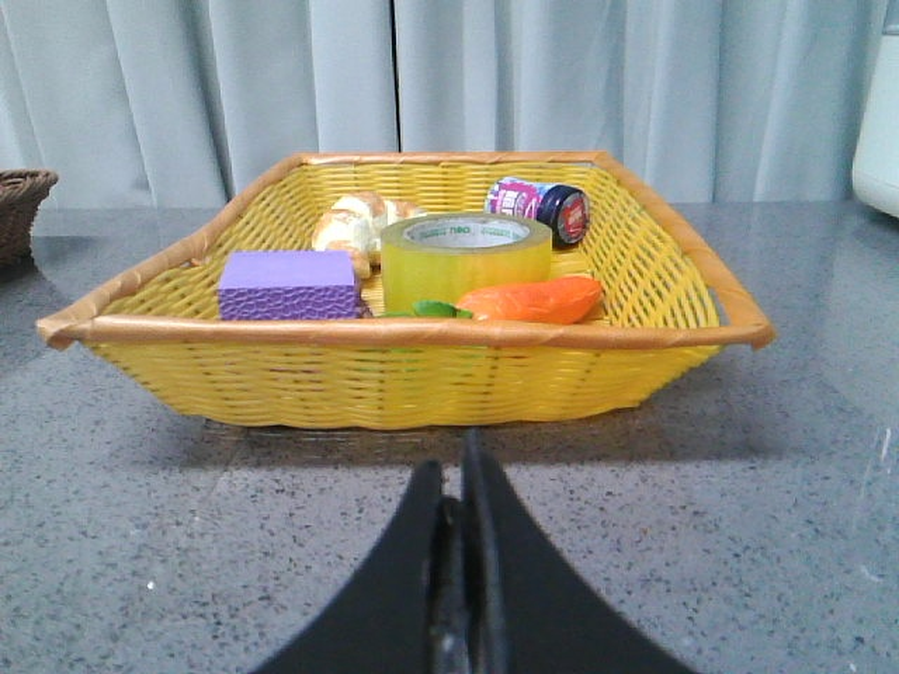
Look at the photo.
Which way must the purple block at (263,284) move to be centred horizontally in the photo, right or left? right
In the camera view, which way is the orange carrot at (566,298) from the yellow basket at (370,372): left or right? right
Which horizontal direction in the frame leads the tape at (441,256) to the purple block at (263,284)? left
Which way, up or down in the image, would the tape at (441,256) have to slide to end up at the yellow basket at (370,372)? down
